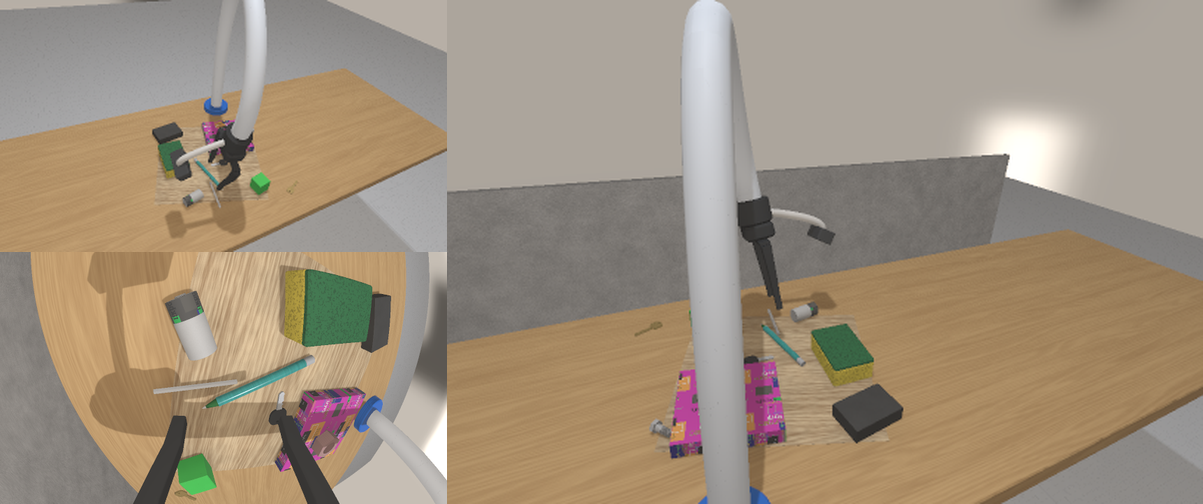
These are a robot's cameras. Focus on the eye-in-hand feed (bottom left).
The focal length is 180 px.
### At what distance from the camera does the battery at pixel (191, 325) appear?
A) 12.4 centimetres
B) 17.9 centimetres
A

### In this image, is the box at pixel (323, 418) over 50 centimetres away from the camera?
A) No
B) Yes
A

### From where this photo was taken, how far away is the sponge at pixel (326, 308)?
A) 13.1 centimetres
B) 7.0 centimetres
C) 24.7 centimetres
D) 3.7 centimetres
A

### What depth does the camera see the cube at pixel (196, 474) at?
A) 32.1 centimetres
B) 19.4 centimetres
B

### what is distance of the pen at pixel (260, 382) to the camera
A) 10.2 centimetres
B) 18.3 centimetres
B

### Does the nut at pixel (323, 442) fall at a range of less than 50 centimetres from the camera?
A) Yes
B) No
A

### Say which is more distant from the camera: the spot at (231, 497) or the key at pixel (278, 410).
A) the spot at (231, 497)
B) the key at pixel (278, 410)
A

